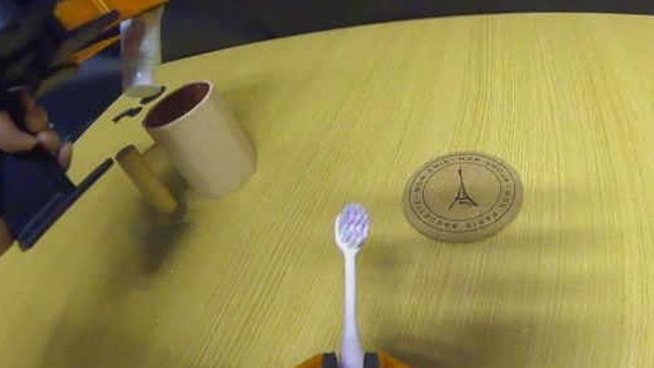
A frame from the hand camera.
> If the beige cup were slid sideways to the farther side edge of the photo, which edge would it reach, left or right?
right
> Stitching this image onto the right end of a panorama, would the coaster near (465, 189) sit nearer the stitch line than the far edge?
no
> Which way must the camera pan, left or right, for the coaster near (465, 189) to leave the frame without ever passing the middle?
left
> Which half of the photo, left or right, would you crop off to get rid of the beige cup?
left
